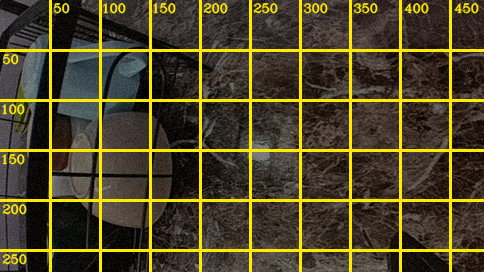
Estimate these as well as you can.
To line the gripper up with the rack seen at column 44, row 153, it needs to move 0.123m left.
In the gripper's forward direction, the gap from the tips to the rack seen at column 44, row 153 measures 0.050m.
